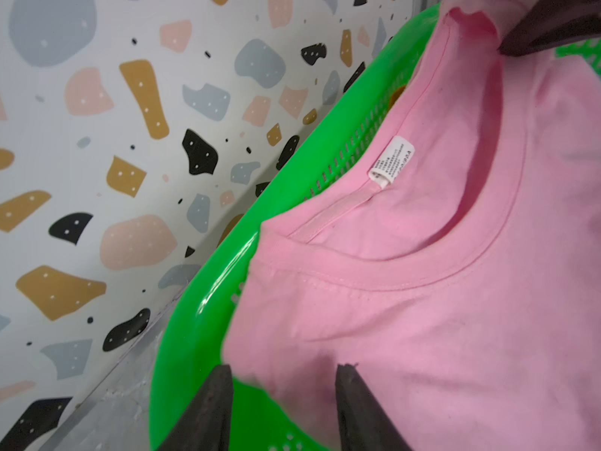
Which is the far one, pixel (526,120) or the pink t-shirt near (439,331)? Pixel (526,120)
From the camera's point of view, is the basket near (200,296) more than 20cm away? No
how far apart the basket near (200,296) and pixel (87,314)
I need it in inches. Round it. 6in
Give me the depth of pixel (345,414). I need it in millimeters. 78mm
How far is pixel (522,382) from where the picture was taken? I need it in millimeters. 104mm
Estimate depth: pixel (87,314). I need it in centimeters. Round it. 20cm
